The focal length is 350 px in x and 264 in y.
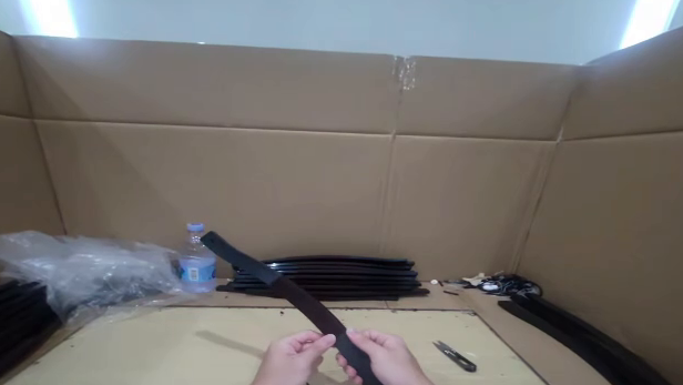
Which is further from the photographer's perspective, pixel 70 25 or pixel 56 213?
pixel 70 25

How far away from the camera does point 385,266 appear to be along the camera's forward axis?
2.556ft

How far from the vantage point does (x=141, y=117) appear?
76.8 centimetres

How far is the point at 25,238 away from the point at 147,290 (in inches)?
9.54

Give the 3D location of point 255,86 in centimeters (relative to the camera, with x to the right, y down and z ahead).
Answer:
(-16.4, -25.4, 75.4)

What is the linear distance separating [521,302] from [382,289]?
302mm

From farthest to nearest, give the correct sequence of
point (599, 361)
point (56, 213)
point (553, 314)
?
point (56, 213) → point (553, 314) → point (599, 361)

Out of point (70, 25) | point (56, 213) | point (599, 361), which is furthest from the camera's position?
point (70, 25)

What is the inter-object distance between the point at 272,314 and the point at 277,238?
25.7 centimetres

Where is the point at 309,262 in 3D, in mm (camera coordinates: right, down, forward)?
(-73, 213, 771)

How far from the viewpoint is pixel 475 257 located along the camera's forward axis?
862mm

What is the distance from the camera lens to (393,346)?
1.176ft

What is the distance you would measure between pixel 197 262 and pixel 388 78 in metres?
0.619

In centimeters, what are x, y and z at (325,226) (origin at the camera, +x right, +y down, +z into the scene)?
(-3.9, 10.8, 82.1)

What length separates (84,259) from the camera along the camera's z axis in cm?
55.5

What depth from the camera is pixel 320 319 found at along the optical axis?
15.49 inches

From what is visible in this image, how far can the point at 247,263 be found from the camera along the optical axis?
0.457 metres

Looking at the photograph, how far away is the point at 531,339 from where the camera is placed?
54.9 cm

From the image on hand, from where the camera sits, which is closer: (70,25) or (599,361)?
(599,361)

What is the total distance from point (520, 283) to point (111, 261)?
0.869 meters

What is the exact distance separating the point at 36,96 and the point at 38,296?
20.24 inches

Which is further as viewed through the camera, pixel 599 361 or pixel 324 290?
pixel 324 290

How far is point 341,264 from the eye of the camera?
2.535 feet
